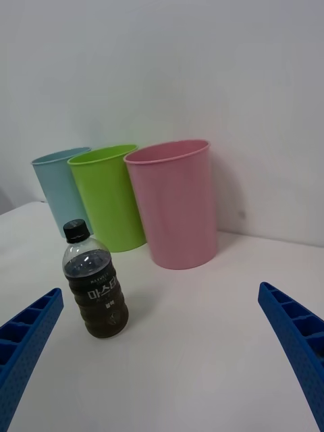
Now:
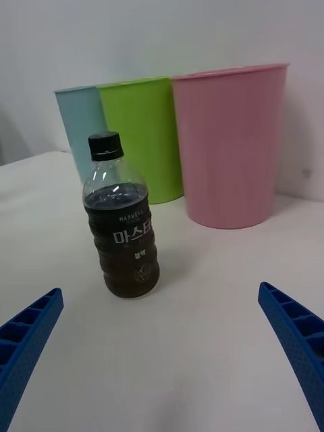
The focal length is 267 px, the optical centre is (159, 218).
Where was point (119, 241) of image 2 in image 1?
[93, 297]
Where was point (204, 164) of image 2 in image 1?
[157, 222]
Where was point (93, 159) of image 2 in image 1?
[68, 241]
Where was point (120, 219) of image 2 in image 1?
[91, 281]
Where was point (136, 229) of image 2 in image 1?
[104, 287]
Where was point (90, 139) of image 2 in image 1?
[64, 228]
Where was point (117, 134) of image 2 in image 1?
[83, 222]
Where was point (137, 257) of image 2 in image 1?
[108, 307]
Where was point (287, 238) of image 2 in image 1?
[227, 273]
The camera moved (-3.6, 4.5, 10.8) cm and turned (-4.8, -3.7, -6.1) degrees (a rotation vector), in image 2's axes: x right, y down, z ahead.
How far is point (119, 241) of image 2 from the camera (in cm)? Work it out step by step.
In image 1: (93, 297)
Lens distortion: small
Corrected for the turn = (93, 297) rotated by (4.8, 3.7, 6.1) degrees = (106, 266)
Shift in y = 266 - 241 = 25 px
Pixels from centre = 266 - 218 = 48 px
Depth = (focal length · move down - pixels from centre · move ahead) / shift = (267 · 4.5 - 48 · 10.8) / 25 = (1201.5 - 518.4) / 25 = 683.1 / 25 = 27.3 cm
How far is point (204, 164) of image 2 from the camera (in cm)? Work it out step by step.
In image 1: (157, 222)
Lens distortion: small
Corrected for the turn = (157, 222) rotated by (4.8, 3.7, 6.1) degrees = (175, 200)
Shift in y = 200 - 164 = 36 px
Pixels from centre = 200 - 218 = -18 px
Depth = (focal length · move down - pixels from centre · move ahead) / shift = (267 · 4.5 - (-18) · 10.8) / 36 = (1201.5 - (-194.4)) / 36 = 1395.9 / 36 = 38.8 cm
